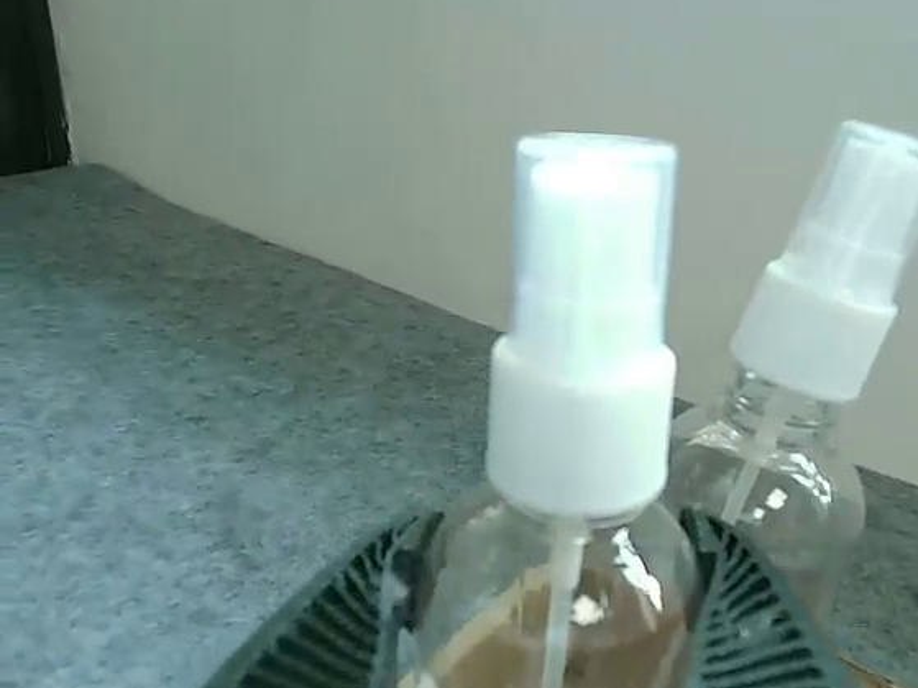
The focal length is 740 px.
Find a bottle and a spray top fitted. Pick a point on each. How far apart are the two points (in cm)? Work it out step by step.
Bottle: pixel (757, 462), depth ≈ 11.9 cm
Spray top fitted: pixel (818, 317), depth ≈ 10.5 cm
Difference across the image ≈ 2.2 cm
Depth difference = 11.9 − 10.5 = 1.4 cm
Distance = √(difference across the image² + depth difference²) = √(2.2² + 1.4²) = 2.6 cm
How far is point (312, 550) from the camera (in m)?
0.227
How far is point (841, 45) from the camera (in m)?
0.265
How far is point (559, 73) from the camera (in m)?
0.324
